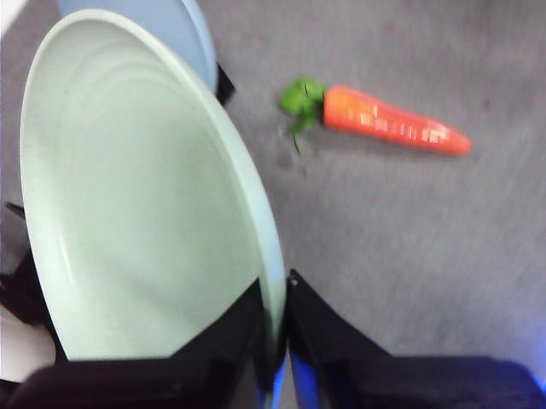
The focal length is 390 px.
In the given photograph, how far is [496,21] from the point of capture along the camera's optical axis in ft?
1.242

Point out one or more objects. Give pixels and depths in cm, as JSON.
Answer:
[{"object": "green plate", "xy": [146, 196], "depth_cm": 18.1}]

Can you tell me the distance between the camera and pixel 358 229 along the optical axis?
360 mm

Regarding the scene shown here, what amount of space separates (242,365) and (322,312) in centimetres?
2.8

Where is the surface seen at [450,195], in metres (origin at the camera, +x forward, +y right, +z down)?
(0.346, 0.152, -0.009)

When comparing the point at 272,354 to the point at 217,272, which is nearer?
the point at 272,354

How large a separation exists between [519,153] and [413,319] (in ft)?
0.563

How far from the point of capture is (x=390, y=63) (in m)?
0.397

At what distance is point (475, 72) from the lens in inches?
14.56

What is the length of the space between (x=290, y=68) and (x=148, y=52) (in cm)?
31.0

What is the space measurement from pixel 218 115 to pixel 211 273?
0.080m

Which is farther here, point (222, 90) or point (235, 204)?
point (222, 90)

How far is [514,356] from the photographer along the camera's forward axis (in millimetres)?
301

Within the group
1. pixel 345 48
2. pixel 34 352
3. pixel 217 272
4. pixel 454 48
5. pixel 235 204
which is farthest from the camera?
pixel 345 48

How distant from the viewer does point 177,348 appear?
0.179 metres

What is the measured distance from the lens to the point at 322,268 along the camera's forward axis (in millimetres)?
359

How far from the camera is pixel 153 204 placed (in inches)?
7.05

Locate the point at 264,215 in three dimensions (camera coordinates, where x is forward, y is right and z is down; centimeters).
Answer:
(10.2, -0.4, 0.3)
